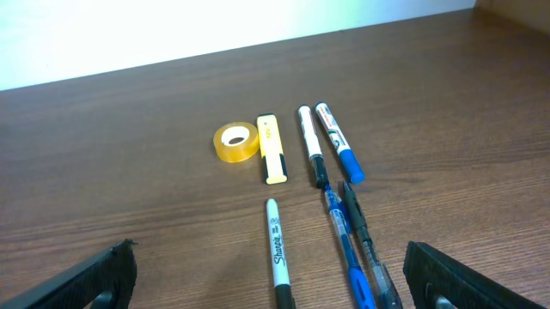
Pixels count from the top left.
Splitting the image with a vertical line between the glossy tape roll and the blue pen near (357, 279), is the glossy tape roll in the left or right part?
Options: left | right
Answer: left
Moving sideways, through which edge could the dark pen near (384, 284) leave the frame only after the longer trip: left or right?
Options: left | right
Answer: left
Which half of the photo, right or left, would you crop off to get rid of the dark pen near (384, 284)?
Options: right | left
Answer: right
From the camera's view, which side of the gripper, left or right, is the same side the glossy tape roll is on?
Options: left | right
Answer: left
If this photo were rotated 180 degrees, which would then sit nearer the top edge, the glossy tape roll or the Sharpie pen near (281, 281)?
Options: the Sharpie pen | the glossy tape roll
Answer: the Sharpie pen
